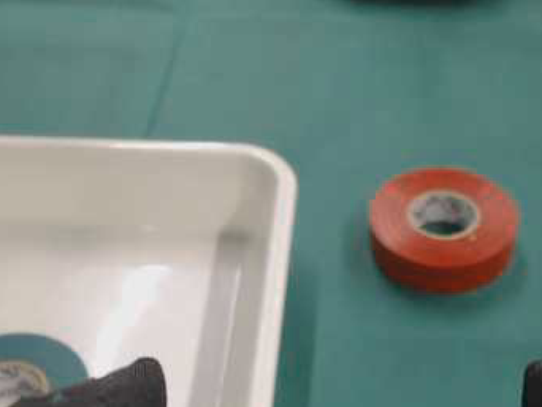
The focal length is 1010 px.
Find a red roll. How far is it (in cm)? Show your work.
Location: (442, 224)
Edge pixels: (371, 230), (517, 230)
Span in the image = 517 - 371 = 146 px
Real span ≈ 7.2 cm
Distance = focal length × real span / span in the image = 1010 × 7.2 / 146 = 49.8 cm
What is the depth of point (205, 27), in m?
0.649
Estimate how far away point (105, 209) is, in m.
0.518
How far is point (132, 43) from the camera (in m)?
0.636
